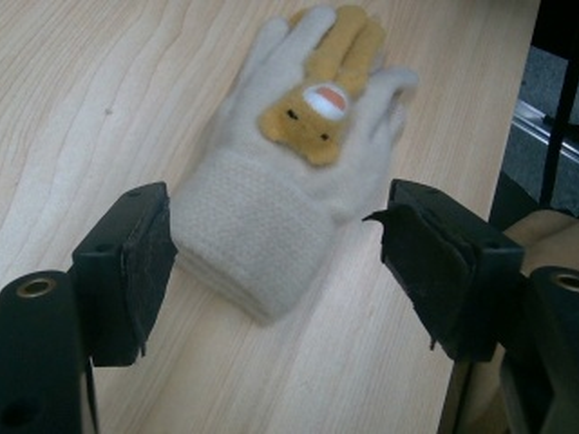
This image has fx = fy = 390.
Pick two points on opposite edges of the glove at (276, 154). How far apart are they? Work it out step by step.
Physical size ≈ 9.0 cm
Edges: (213, 120), (369, 204)
Apparent size = √((369 - 213)² + (204 - 120)²) = 177 px
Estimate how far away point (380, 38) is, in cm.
24.4
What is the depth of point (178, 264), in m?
0.197
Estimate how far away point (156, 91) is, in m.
0.231
